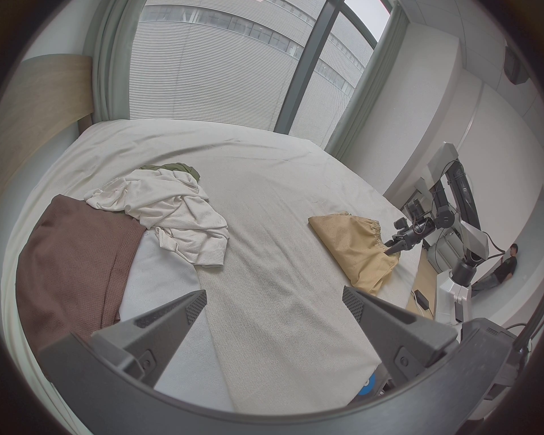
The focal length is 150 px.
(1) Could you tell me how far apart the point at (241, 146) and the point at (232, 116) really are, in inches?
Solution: 27.5
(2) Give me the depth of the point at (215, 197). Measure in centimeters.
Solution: 35.9
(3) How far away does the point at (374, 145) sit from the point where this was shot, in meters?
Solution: 1.553
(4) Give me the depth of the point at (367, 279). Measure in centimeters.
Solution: 28.0
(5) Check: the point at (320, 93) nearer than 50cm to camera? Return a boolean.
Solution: false
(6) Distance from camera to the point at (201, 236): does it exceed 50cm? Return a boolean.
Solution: false
